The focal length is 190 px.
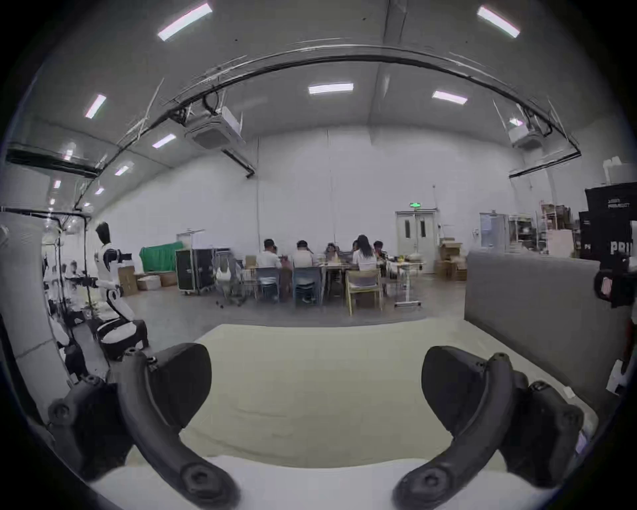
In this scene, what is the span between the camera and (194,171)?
667.4 centimetres

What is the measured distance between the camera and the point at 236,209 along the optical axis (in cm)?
655.6

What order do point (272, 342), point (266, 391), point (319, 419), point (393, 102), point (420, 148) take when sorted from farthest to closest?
point (420, 148)
point (393, 102)
point (272, 342)
point (266, 391)
point (319, 419)

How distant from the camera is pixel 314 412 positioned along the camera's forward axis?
55.3 cm

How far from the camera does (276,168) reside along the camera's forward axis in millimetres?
6310

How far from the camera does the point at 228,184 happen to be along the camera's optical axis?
6.538 metres

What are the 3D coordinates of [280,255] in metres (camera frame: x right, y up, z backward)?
(-1.327, 0.029, -6.462)

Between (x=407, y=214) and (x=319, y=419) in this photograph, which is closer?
(x=319, y=419)

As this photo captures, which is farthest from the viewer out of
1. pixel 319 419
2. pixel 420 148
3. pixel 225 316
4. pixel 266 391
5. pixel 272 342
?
pixel 420 148

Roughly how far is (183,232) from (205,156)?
3491mm

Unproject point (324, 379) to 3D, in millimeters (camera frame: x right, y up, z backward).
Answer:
(26, -577, -761)

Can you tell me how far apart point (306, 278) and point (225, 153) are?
13.950ft

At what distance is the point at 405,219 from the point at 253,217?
5.404 metres

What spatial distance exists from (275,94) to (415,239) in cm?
650.1

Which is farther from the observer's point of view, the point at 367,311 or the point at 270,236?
the point at 270,236

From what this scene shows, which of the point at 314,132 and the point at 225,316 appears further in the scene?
the point at 314,132

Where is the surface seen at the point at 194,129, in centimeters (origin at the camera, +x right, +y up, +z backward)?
(-222.7, 227.9, -240.6)

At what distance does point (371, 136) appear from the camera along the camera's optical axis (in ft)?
19.217

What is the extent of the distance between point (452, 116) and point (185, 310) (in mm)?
9840

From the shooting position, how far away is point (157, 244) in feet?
23.284

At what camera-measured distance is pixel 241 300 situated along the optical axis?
4021 mm

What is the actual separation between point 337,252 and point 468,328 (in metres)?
3.844

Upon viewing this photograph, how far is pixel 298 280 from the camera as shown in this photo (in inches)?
127.84
